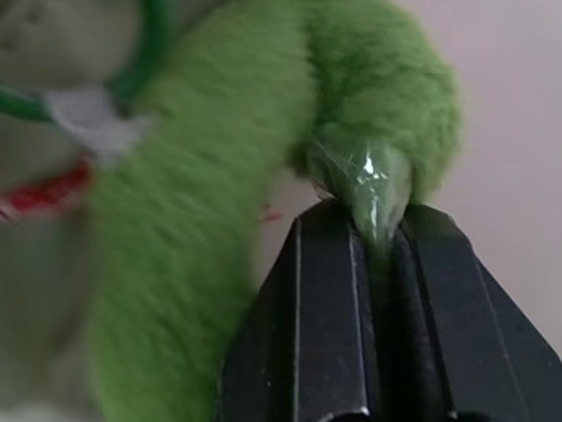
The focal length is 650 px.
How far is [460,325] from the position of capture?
65mm

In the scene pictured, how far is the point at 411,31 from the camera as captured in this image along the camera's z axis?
0.328 feet

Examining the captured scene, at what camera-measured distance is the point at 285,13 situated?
0.095 meters

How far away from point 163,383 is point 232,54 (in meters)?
0.046

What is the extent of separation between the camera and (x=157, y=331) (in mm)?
79

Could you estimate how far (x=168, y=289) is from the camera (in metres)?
0.080

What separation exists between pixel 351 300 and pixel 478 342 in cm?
1.3

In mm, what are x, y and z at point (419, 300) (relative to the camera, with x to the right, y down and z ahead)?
(15, 10, 69)

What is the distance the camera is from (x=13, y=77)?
3.41 inches

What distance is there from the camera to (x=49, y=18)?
0.087 m

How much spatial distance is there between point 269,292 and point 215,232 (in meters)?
0.015

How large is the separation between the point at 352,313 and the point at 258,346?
0.010m

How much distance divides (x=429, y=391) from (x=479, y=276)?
0.015m

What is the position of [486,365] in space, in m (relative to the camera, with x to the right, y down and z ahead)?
(0.020, 0.015, 0.062)

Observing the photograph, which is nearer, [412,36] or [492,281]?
[492,281]

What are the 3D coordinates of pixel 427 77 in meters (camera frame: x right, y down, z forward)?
(0.022, -0.020, 0.095)

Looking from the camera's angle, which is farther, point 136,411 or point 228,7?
point 228,7

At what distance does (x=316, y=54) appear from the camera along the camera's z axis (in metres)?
0.092

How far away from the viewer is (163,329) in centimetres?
7.9
